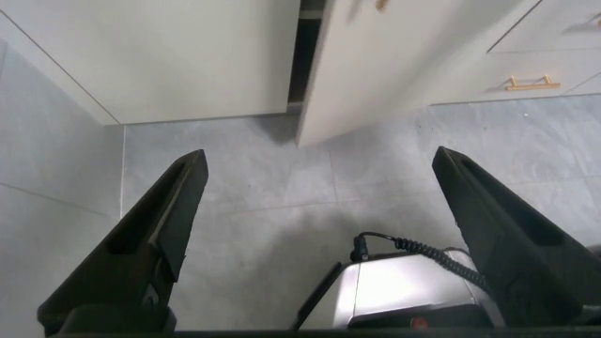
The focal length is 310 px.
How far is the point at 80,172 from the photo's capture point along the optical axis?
609 millimetres

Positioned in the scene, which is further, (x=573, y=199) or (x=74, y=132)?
(x=573, y=199)

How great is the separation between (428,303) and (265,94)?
0.530 metres

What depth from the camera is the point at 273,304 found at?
73.7cm

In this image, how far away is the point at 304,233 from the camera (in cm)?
80.1

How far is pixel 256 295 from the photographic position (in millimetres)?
739

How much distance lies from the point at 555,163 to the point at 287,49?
93.8cm

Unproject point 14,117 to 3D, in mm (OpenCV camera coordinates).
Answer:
(-433, -84, 466)

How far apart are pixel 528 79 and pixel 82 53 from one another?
981 mm

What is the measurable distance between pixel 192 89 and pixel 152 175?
296mm

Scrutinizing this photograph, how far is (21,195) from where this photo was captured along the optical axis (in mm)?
467

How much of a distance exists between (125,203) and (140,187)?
5.2 centimetres

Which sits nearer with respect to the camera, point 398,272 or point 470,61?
point 398,272

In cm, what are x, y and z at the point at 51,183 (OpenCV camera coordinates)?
(-42.9, 1.9, 53.0)

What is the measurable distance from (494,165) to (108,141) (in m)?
1.063

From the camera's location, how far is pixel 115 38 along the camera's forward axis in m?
0.480

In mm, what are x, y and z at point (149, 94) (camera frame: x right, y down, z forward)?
(-304, -160, 627)

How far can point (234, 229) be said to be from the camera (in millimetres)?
783

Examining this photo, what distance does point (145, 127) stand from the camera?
84.1 cm

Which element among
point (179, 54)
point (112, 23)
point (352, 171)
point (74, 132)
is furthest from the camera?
point (352, 171)

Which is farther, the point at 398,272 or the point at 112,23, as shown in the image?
the point at 398,272

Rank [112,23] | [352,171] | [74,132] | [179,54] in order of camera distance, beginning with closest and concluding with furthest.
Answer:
[112,23], [179,54], [74,132], [352,171]

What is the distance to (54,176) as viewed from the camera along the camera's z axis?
0.542 m
